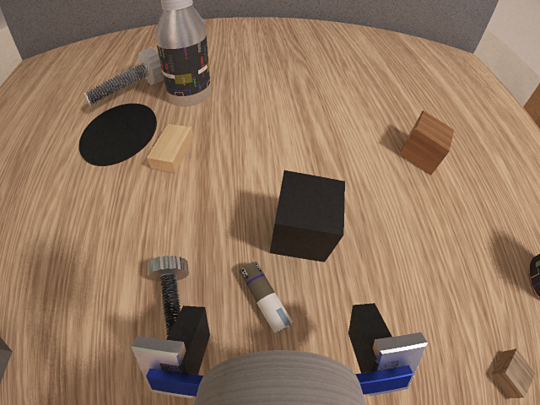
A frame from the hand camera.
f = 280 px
1. How much more must the gripper move forward for its fingers to be level with the battery at pixel [266, 297]? I need it in cm. Digits only.
3.0
2. From the wrist camera view, is the block at pixel [170, 148] on the gripper's left side?
yes
3. how much do we translate the arm in the plane at right angles to the fingers to target the spot at [392, 222]
I need it in cm. Digits only. Positive means right and down.
10.0, -2.6
4. What's the offset between my fingertips and the cube at pixel [428, 143], per axis of my own frame? I need it in cm. Digits only. Count right and down and forward as positive.
14.6, -9.7, 12.4
5. To center the coaster at pixel [117, 134] on the gripper's axis, what sideways and vertical motion is required? I need it in cm. Digits only. Use signs: + is right and down.
-16.9, -10.5
6. How far is the block at pixel [513, 374] from the end effector fingertips? I need it in cm. Digits only.
21.2
